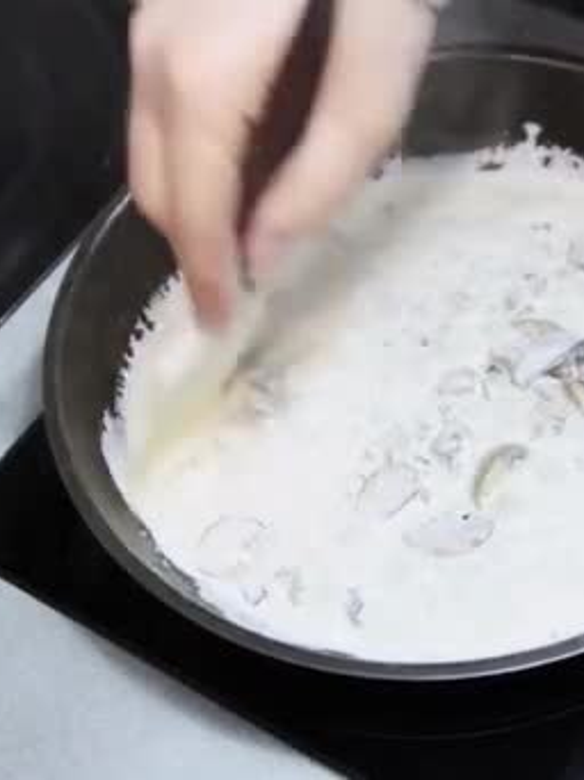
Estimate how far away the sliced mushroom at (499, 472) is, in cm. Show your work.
Endpoints: (524, 446), (472, 505)
Physical size ≈ 3.9 cm
Size in pixels = √((524 − 472)² + (505 − 446)²) = 79 px
Focal length ≈ 1420 px
Depth = focal length × physical size / size in pixels = 1420 × 3.9 / 79 = 70.1 cm
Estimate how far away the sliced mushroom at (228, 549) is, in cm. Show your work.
Endpoints: (199, 540), (268, 540)
Physical size ≈ 3.3 cm
Size in pixels = 268 − 199 = 69 px
Depth = focal length × physical size / size in pixels = 1420 × 3.3 / 69 = 67.9 cm
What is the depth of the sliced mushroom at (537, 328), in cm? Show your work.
Endpoints: (514, 327), (566, 330)
Physical size ≈ 2.8 cm
Size in pixels = √((566 − 514)² + (330 − 327)²) = 52 px
Depth = focal length × physical size / size in pixels = 1420 × 2.8 / 52 = 76.5 cm
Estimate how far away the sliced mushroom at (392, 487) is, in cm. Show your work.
Endpoints: (358, 490), (421, 490)
Physical size ≈ 3.1 cm
Size in pixels = 421 − 358 = 63 px
Depth = focal length × physical size / size in pixels = 1420 × 3.1 / 63 = 69.9 cm
